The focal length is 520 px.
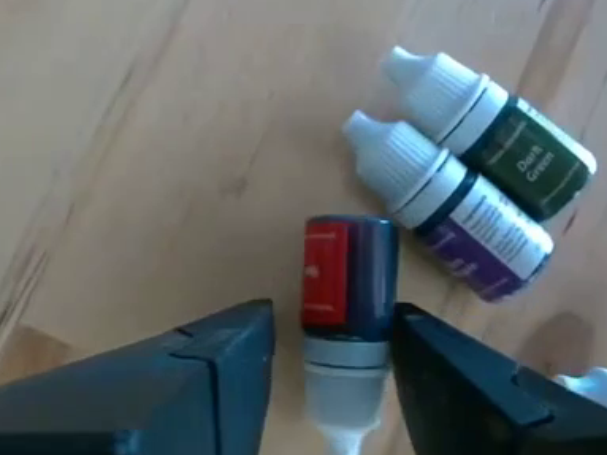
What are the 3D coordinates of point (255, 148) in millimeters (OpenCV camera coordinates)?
(-11, -17, 114)

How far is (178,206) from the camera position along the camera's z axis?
0.110 m

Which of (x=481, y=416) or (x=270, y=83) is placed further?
(x=270, y=83)

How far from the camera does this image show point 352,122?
113 millimetres

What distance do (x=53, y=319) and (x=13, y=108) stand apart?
0.149 ft

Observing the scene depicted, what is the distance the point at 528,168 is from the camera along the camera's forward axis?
0.106 meters

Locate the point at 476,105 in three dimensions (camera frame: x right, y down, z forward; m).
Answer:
(0.035, -0.025, 0.105)

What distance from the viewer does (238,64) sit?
115 mm

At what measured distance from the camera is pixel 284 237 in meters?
0.113

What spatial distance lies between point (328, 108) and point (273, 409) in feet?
0.221

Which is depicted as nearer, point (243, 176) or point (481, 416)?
point (481, 416)

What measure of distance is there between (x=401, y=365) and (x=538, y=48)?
0.084m

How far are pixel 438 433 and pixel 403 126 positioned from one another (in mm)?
60

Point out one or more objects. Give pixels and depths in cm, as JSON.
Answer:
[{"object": "red bottle", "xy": [343, 300], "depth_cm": 9.7}]

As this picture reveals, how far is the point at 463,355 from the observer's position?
7.9 centimetres

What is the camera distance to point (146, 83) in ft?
0.366

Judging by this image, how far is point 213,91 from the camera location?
0.114m
